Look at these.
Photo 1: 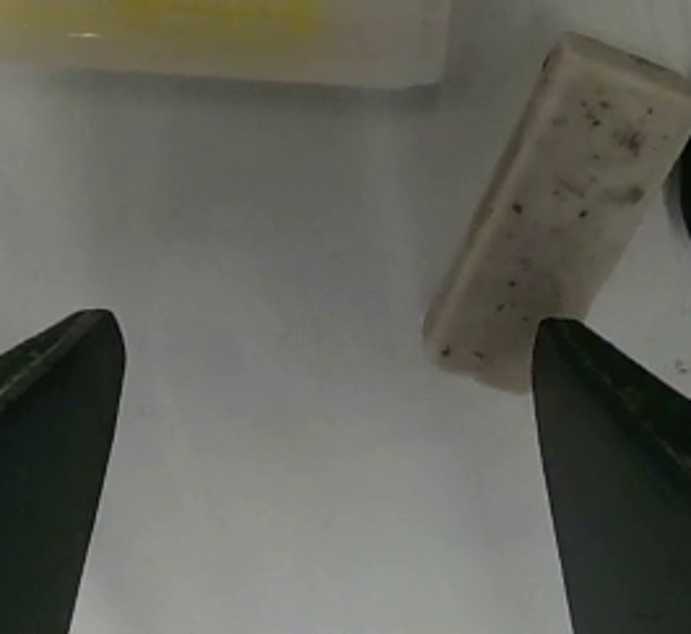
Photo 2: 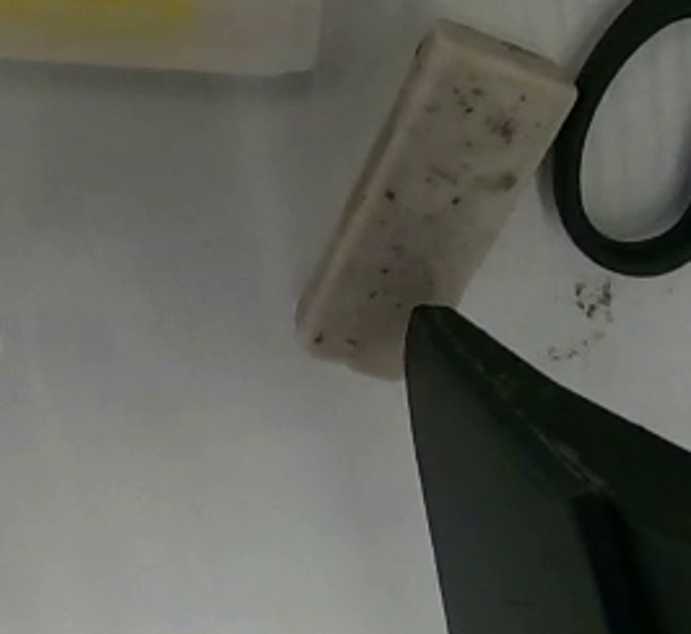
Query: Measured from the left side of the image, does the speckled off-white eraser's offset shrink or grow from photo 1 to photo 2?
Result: shrink
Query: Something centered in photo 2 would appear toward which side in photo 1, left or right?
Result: right
